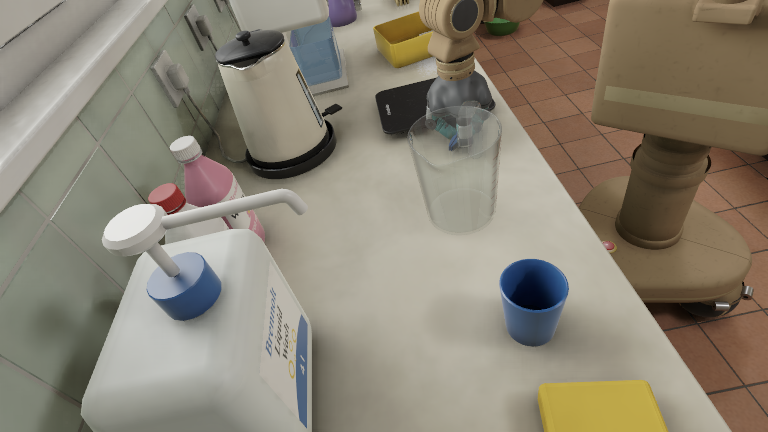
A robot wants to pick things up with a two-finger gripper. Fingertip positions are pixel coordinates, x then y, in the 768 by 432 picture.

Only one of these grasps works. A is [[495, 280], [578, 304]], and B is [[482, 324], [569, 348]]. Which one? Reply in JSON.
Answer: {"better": "A", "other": "slips"}

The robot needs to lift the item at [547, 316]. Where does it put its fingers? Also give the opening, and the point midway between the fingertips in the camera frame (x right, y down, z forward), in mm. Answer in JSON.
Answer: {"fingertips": [[489, 295], [577, 307]], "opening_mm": 89, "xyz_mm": [159, 92, 461]}

